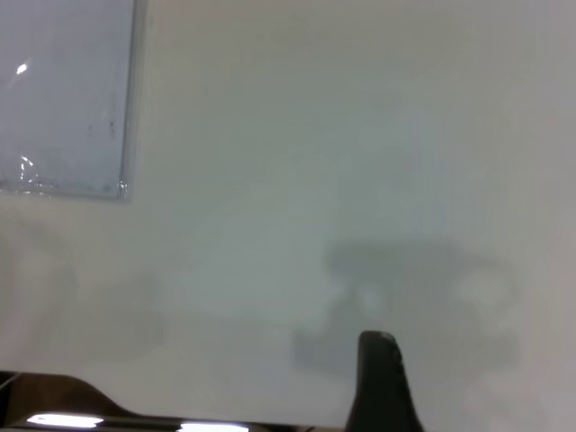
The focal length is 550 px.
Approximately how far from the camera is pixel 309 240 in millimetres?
414

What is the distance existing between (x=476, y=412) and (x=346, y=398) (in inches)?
3.74

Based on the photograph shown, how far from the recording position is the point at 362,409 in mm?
93

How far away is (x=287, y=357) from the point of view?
1.337 ft

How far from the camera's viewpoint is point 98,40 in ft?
1.403

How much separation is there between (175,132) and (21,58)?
0.439 ft

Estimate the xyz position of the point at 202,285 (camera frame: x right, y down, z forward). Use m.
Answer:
(-0.060, 0.049, 0.413)

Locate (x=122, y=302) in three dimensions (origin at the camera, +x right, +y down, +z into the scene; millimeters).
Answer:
(-120, 62, 413)

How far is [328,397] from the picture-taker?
1.328ft

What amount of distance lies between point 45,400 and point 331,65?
0.331 meters

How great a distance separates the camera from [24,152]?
1.384ft

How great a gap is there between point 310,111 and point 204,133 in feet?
0.274

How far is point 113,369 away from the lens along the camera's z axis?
409mm

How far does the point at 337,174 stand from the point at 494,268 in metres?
0.136

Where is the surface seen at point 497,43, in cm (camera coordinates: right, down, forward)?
(16.4, -13.6, 42.4)

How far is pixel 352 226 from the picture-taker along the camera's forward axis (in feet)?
1.360

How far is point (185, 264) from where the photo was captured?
414mm

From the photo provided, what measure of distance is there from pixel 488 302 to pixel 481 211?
0.069 meters
